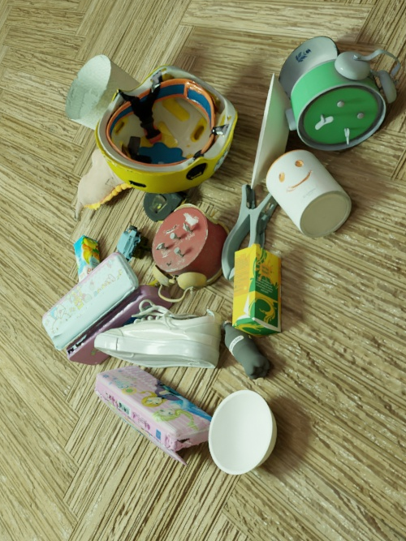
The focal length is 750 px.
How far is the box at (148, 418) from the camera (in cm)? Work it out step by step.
Endpoints: (102, 371), (199, 444)
Actual size ~ 18.4 cm
Apparent size = sqrt((199 - 102)**2 + (444 - 371)**2) = 121 px
Distance = focal length * actual size / apparent size = 750 * 18.4 / 121 = 114.0 cm
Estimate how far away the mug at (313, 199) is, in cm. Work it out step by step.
Endpoints: (277, 158), (337, 229)
Actual size ~ 13.0 cm
Apparent size = sqrt((337 - 277)**2 + (229 - 158)**2) = 93 px
Distance = focal length * actual size / apparent size = 750 * 13.0 / 93 = 104.8 cm
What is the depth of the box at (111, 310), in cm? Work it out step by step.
Endpoints: (55, 349), (136, 277)
Actual size ~ 18.2 cm
Apparent size = sqrt((136 - 55)**2 + (349 - 277)**2) = 108 px
Distance = focal length * actual size / apparent size = 750 * 18.2 / 108 = 126.4 cm
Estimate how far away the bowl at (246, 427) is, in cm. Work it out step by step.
Endpoints: (243, 389), (242, 474)
Actual size ~ 11.3 cm
Apparent size = sqrt((243 - 242)**2 + (474 - 389)**2) = 85 px
Distance = focal length * actual size / apparent size = 750 * 11.3 / 85 = 99.7 cm
